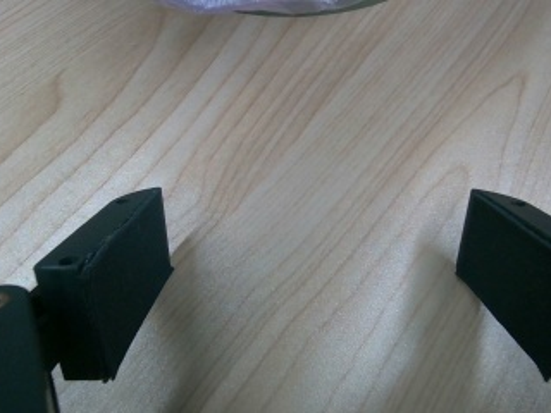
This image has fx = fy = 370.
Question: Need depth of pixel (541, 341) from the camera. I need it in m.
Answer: 0.068 m

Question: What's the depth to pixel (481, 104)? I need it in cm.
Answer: 12.5 cm

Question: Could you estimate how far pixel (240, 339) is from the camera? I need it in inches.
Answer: 3.7 in

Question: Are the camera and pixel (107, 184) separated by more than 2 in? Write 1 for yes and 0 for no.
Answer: 1

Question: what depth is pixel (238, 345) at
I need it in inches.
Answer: 3.7 in

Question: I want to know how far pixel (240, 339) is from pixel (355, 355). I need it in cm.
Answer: 2.9 cm

